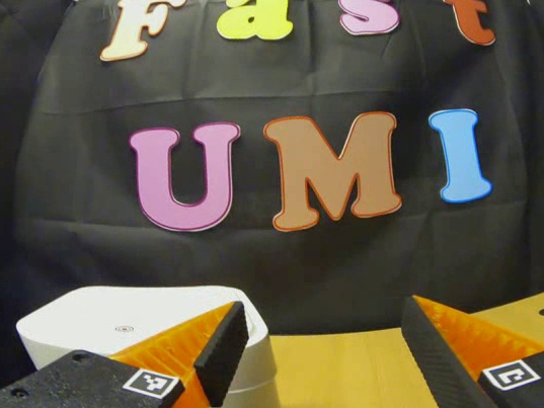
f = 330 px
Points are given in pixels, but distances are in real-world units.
direct distance the spot at pixel [79, 253]–the spot at pixel [69, 128]: 393 mm
camera proximity the spot at pixel [292, 112] vs the spot at pixel [211, 370]: the spot at pixel [211, 370]
the spot at pixel [79, 253] compared to the spot at pixel [519, 258], nearer: the spot at pixel [519, 258]
the spot at pixel [69, 128] distance from viewpoint: 766 mm
the spot at pixel [252, 67] camera depth: 755 mm
distance from camera to the spot at pixel [320, 303]: 761 mm
